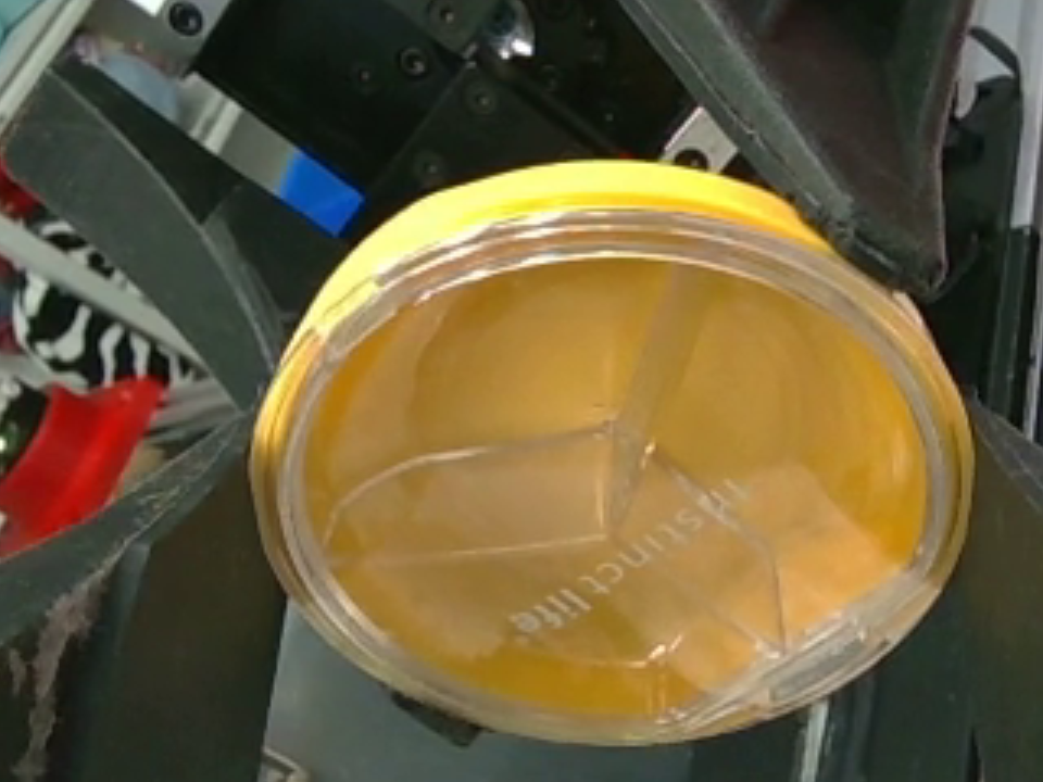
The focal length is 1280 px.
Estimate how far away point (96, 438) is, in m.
0.995
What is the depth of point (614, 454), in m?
0.141
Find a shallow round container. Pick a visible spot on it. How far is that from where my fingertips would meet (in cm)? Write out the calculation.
Where the fingertips would meet: at (627, 440), depth ≈ 14.9 cm
Shallow round container: at (611, 461), depth ≈ 14.1 cm
Forward = object depth − fingertip depth = 14.1 − 14.9 = -0.8 cm
Right of the fingertips ≈ -0.2 cm
Down from the fingertips ≈ 0.1 cm
Straight-line distance = √(forward² + right² + down²) = √((-0.8)² + (-0.2)² + 0.1²) = 0.8 cm
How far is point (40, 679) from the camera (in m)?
0.082
